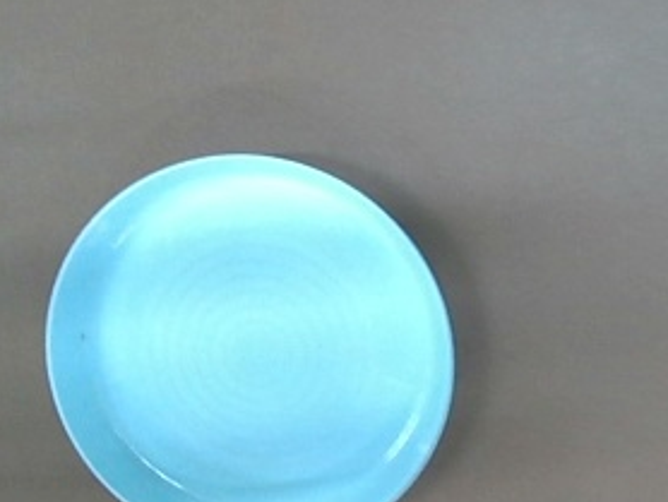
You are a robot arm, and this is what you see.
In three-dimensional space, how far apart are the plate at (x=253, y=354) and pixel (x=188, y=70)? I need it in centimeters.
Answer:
13.1
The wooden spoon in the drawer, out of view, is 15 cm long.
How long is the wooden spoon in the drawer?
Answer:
15 cm long.
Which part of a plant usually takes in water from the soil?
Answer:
The roots.
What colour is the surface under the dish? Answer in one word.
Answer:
Grey
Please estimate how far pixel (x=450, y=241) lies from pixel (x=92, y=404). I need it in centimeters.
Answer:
18.8
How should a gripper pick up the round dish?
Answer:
Gently, by its rim.
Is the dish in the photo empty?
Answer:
Yes, it's empty.
